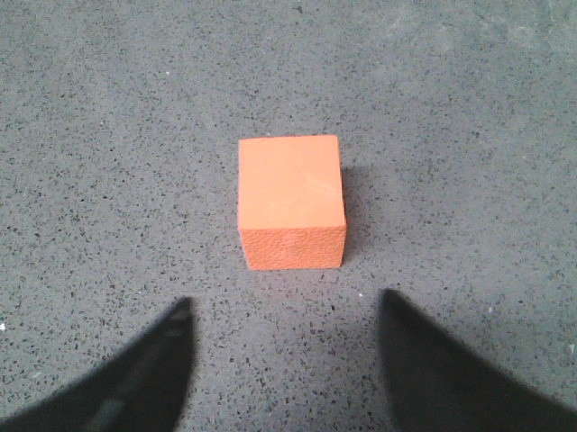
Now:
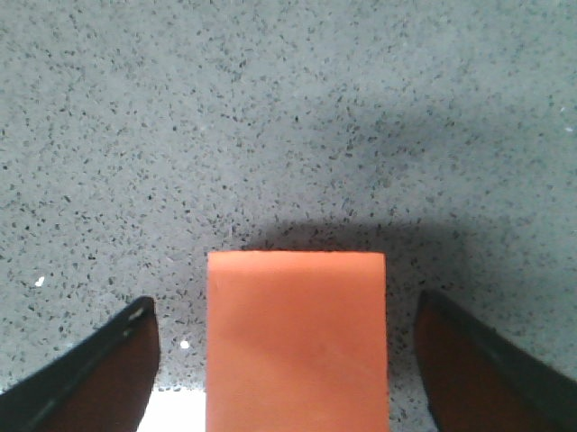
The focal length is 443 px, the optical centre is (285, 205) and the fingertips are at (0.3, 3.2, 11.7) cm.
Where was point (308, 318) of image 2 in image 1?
[295, 166]
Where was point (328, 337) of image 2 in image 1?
[307, 174]
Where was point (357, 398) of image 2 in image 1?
[325, 200]
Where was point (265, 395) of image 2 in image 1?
[272, 201]
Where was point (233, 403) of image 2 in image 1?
[253, 206]
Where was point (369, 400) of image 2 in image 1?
[331, 201]
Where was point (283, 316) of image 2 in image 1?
[281, 165]
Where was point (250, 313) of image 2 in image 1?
[262, 165]
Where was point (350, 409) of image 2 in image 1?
[321, 205]
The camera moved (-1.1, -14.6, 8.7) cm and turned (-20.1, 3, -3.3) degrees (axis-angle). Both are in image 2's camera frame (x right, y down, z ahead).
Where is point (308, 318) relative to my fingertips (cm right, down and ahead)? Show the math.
Match in image 1: (295, 166)
Lens distortion: small
With the camera's turn undone = (295, 166) rotated by (20.1, -3, 3.3) degrees = (279, -3)
Disparity in y = -3 - 318 = -321 px
Pixels from centre = -3 - 205 = -208 px
Depth = (focal length · move down - pixels from centre · move ahead) / disparity = (443 · (-14.6) - (-208) · 8.7) / (-321) = (-6467.8 - (-1809.6)) / (-321) = -4658.2 / (-321) = 14.5 cm
Right of the camera = (x - centre x) · depth / focal length = (308 - 285) · 14.5 / 443 = 0.8 cm
Down from the camera = (y - centre y) · depth / focal length = (318 - 205) · 14.5 / 443 = 3.7 cm
Offset = (right, down, depth) - fingertips = (0.8, 3.7, 14.5) - (0.3, 3.2, 11.7) = (0.5, 0.5, 2.8) cm
If I closed now, would that point be between the fingertips? no
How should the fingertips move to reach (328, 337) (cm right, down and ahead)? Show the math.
Match in image 1: (307, 174)
Lens distortion: small
With the camera's turn undone = (307, 174) rotated by (20.1, -3, 3.3) degrees = (291, 8)
Disparity in y = 8 - 337 = -329 px
Pixels from centre = 8 - 205 = -197 px
Depth = (focal length · move down - pixels from centre · move ahead) / disparity = (443 · (-14.6) - (-197) · 8.7) / (-329) = (-6467.8 - (-1713.9)) / (-329) = -4753.9 / (-329) = 14.4 cm
Right of the camera = (x - centre x) · depth / focal length = (328 - 285) · 14.4 / 443 = 1.4 cm
Down from the camera = (y - centre y) · depth / focal length = (337 - 205) · 14.4 / 443 = 4.3 cm
Offset = (right, down, depth) - fingertips = (1.4, 4.3, 14.4) - (0.3, 3.2, 11.7) = (1.1, 1.1, 2.7) cm
If I closed now, would that point be between the fingertips? no
